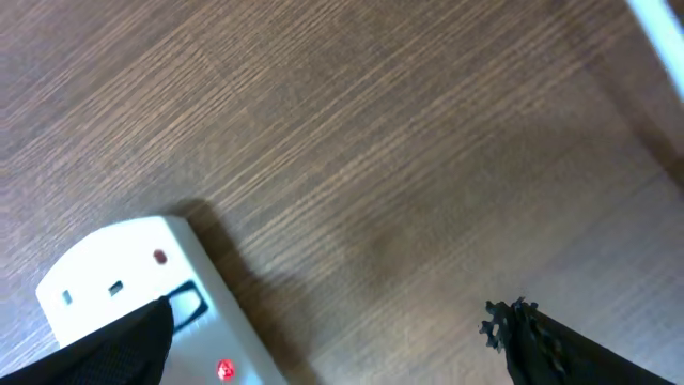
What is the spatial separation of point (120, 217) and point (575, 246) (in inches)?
8.31

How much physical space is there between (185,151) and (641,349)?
21.2cm

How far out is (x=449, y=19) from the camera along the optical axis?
6.22 inches

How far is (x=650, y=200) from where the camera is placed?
0.132 meters

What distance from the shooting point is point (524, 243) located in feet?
0.459

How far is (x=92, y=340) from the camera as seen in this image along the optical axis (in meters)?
0.068

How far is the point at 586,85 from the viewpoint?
0.143m

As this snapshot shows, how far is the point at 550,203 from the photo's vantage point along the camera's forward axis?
0.140m

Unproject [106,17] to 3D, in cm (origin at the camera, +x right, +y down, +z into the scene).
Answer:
(-13.3, -9.9, 19.6)

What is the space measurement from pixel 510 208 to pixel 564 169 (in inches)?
1.05

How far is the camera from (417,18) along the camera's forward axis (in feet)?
0.528

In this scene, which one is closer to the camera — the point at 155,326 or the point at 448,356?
the point at 155,326

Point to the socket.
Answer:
(127, 310)

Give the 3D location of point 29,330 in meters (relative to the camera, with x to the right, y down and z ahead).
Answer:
(-0.163, 0.073, 0.181)

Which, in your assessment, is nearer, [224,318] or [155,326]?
[155,326]

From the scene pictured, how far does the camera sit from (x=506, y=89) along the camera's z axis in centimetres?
14.9

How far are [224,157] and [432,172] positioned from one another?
3.91 inches
